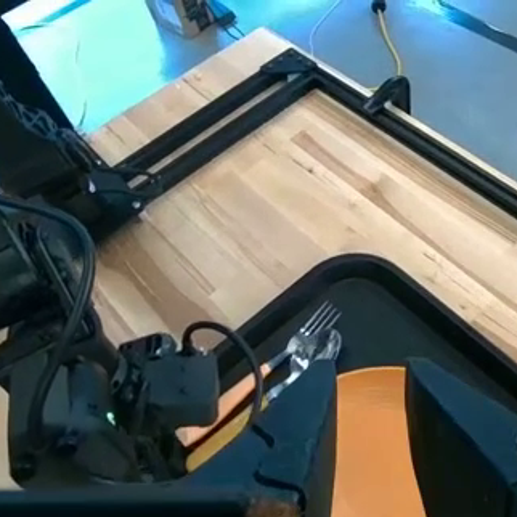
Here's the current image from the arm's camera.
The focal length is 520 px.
Q: Is the tray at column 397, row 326 rightward of where the gripper currently is?
A: yes
Q: Tell me the distance from the viewpoint to the tray. Give it in metres.
A: approximately 0.549 m
